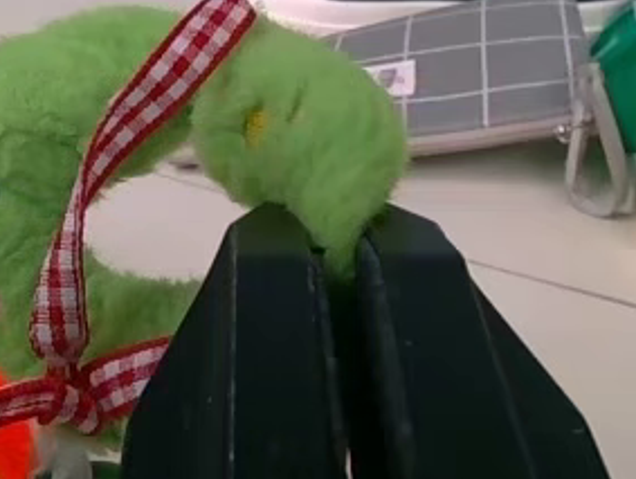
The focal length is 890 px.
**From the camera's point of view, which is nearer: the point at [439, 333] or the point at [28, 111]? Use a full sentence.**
Of the point at [439, 333] and the point at [28, 111], the one in front from the camera's view is the point at [439, 333].

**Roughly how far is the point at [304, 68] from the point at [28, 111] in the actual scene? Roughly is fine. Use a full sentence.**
As the crow flies, the point at [304, 68] to the point at [28, 111] is 35 mm.

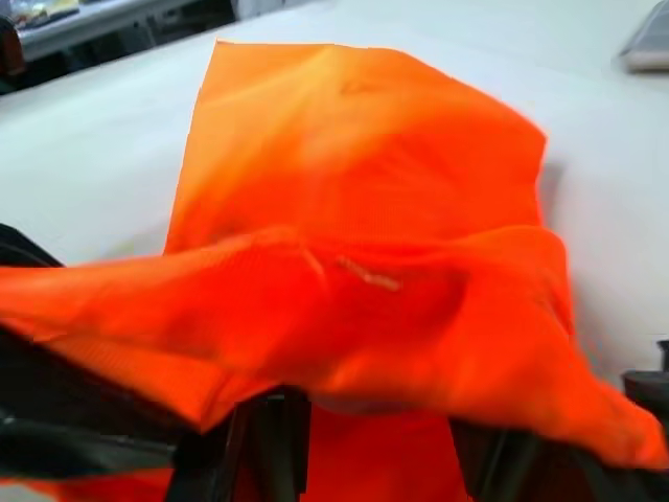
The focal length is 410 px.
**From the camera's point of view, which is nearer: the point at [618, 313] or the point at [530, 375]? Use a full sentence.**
Of the point at [618, 313] and the point at [530, 375], the one in front from the camera's view is the point at [530, 375].

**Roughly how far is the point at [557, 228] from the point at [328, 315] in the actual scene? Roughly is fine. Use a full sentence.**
As the crow flies, the point at [557, 228] to the point at [328, 315] is 123 mm.

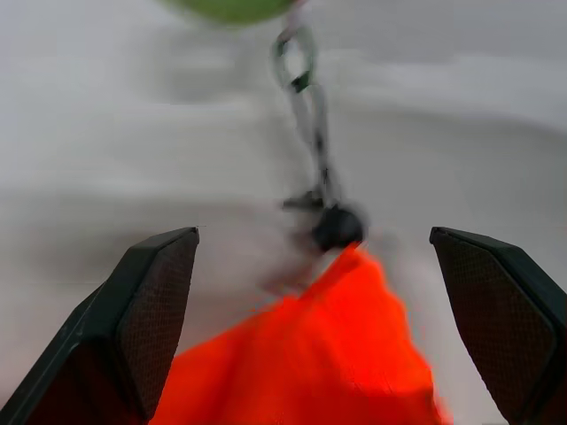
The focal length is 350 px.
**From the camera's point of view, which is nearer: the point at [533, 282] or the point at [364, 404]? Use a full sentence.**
Of the point at [533, 282] and the point at [364, 404], the one in front from the camera's view is the point at [533, 282].

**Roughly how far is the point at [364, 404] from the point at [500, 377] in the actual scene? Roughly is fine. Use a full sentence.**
As the crow flies, the point at [364, 404] to the point at [500, 377] is 33 mm.

